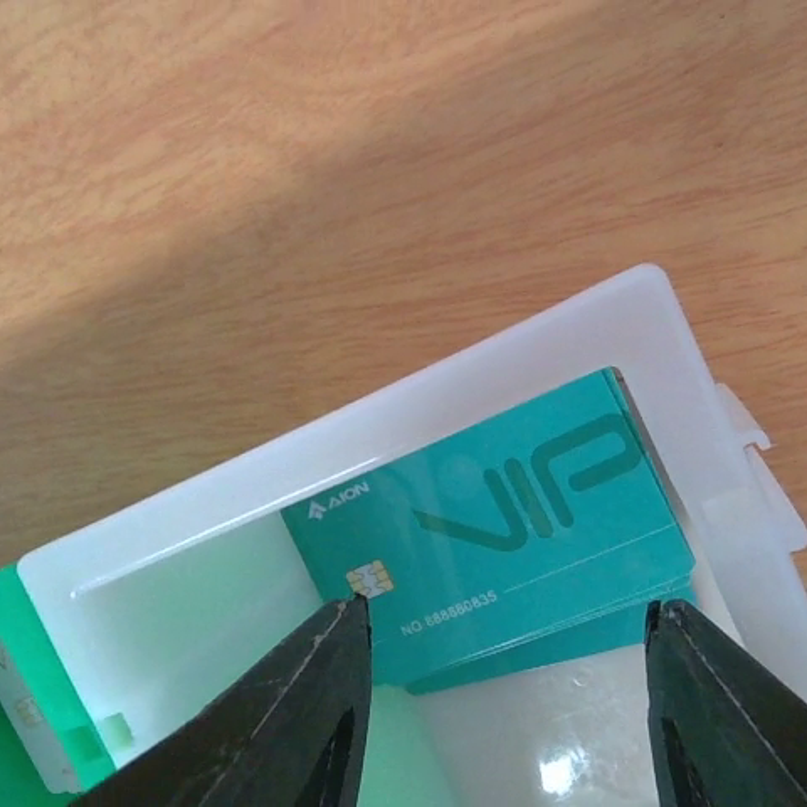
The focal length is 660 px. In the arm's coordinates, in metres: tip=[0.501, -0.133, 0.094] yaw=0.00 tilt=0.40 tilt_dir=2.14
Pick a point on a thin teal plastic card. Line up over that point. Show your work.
Thin teal plastic card: at (525, 528)
Spot straight below the gripper: (564, 517)
Gap right in the picture ≈ -0.009 m
Gap up in the picture ≈ -0.003 m
Picture right, in the arm's axes = (cos(yaw), sin(yaw)) = (cos(0.00), sin(0.00)) = (1.000, 0.000)
Picture up, in the arm's axes = (-sin(yaw), cos(yaw)) = (0.000, 1.000)
Move = gap right × picture right + gap up × picture up = -0.009 × (1.000, 0.000) + (-0.003) × (0.000, 1.000) = (-0.009, -0.003) m
Target = tip + move = (0.501, -0.133) + (-0.009, -0.003) = (0.492, -0.136) m
Length of the move = √((-0.009)² + (-0.003)²) = 0.009 m
Lined up before moving (within 0.02 m)? 0.009 < 0.02, so yes
